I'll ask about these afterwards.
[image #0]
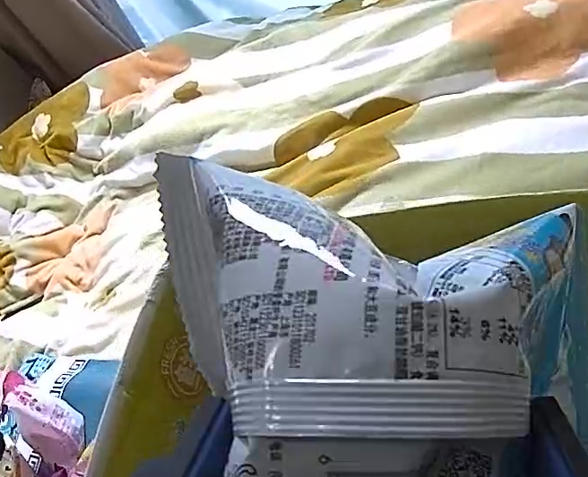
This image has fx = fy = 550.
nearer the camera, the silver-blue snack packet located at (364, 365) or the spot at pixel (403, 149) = The silver-blue snack packet located at (364, 365).
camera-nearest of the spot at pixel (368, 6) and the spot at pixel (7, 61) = The spot at pixel (368, 6).
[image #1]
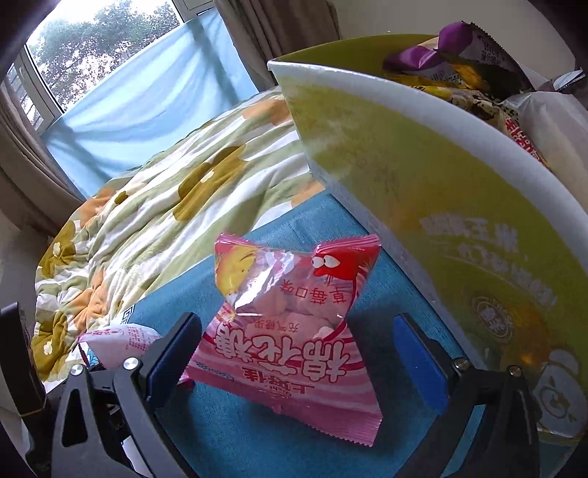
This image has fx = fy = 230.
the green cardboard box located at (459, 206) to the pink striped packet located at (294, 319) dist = 0.078 m.
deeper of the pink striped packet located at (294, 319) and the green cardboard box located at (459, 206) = The pink striped packet.
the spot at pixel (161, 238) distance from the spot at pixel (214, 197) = 0.191 m.
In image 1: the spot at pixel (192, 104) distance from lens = 0.955 m.
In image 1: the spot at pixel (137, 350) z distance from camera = 0.126 m.
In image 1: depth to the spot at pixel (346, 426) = 0.091 m.
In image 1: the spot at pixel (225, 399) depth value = 0.137 m.
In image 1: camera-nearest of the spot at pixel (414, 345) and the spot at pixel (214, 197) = The spot at pixel (414, 345).
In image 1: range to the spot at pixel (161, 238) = 0.531 m.
